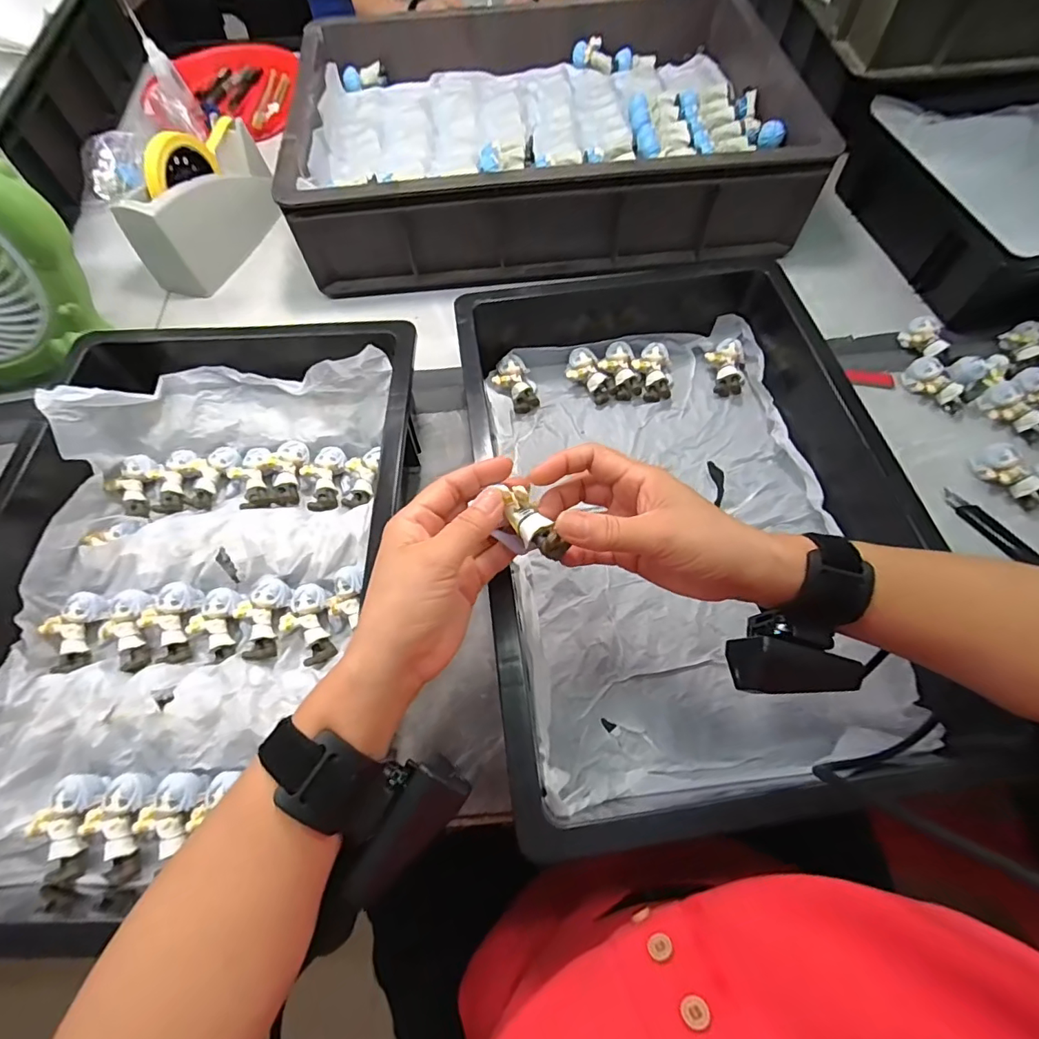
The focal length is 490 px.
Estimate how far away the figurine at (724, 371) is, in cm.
52.1
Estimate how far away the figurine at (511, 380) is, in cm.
51.7
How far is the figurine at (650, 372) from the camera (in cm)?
52.1
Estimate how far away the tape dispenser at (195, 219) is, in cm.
60.0
